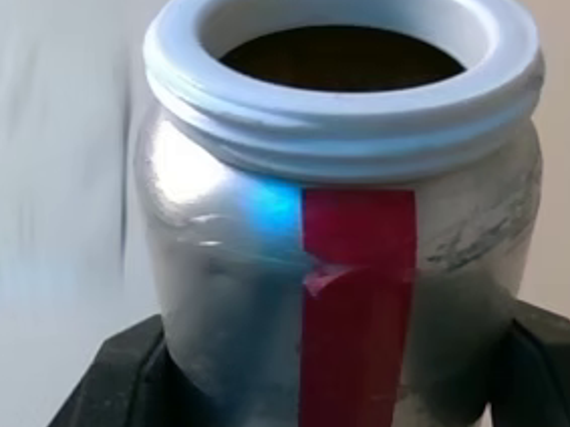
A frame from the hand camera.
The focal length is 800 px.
Find the distance between the silver bottle at x=458, y=280 and the point at x=355, y=309.
Answer: 1.2cm.
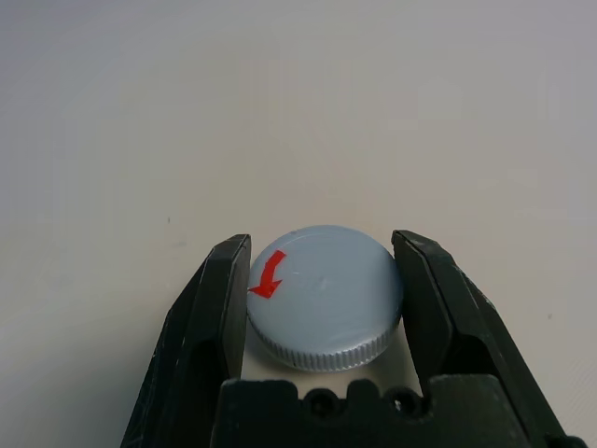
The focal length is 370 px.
Find the distance between the grey cap at x=324, y=297 and the point at x=165, y=31.
Options: 125.0cm | 16.1cm | 31.9cm | 63.1cm
Answer: 31.9cm
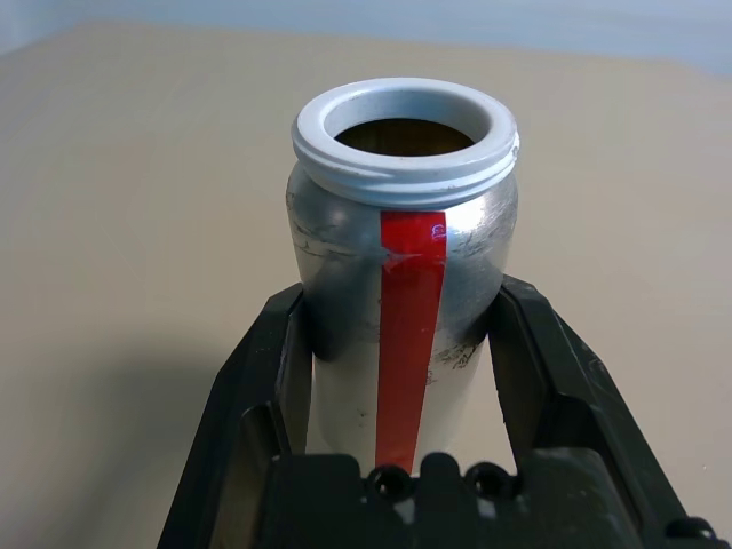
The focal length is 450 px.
Find the distance between the open bottle at x=404, y=264 and the point at x=364, y=207.
Options: 2.5cm | 5.0cm | 1.3cm
Answer: 1.3cm
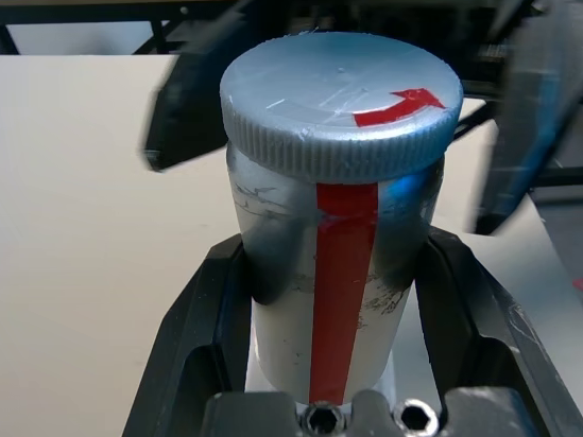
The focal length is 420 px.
Find the distance between the point at x=311, y=134 and the ribbed grey cap at x=341, y=100.
Answer: 1.2cm.
